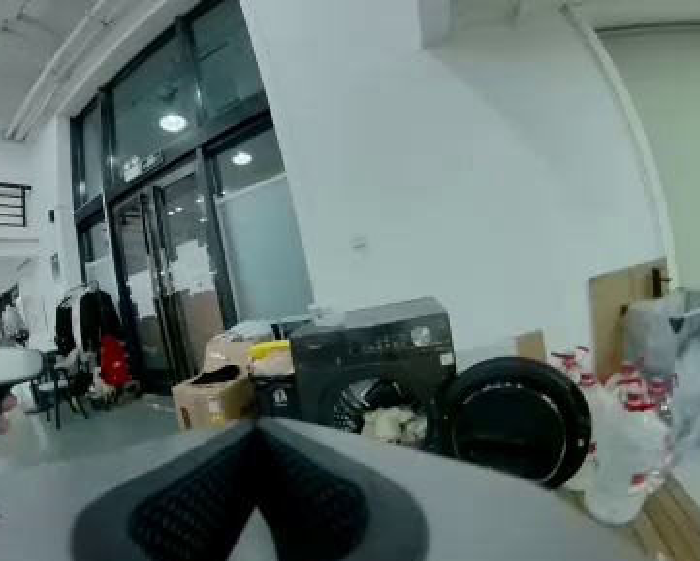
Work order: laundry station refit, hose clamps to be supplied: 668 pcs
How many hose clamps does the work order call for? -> The work order calls for 668 hose clamps.
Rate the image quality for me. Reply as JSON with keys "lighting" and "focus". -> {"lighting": "indoor, adequate", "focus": "slightly soft"}
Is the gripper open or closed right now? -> The two jaws meet at their tips, so the gripper looks closed.
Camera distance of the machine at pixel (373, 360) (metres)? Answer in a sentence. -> From where the picture was taken, the machine at pixel (373, 360) is about 1.07m away.
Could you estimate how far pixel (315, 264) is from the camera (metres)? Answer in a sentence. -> In camera coordinates, pixel (315, 264) has a depth of 2.03m.
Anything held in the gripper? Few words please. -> Nothing visible between the jaws
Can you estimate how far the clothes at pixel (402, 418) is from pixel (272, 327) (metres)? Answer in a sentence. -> Taking depth into account, pixel (272, 327) and the clothes at pixel (402, 418) are 1.52m apart.
